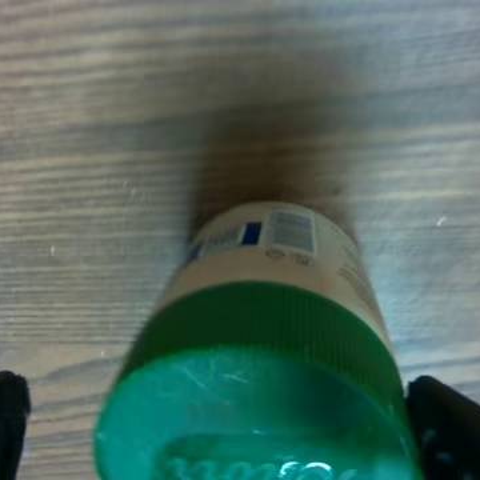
Prompt: Under the rule 'ignore the barcode label at pixel (292, 235) unless it is the farther of it and the green-lidded bottle at pixel (258, 398) from the lens', is the barcode label at pixel (292, 235) ignored?
Response: No.

Prompt: When rendering a z-buffer whose values increase with distance from the camera, which has the larger value, the barcode label at pixel (292, 235) or the green-lidded bottle at pixel (258, 398)?
Response: The barcode label.

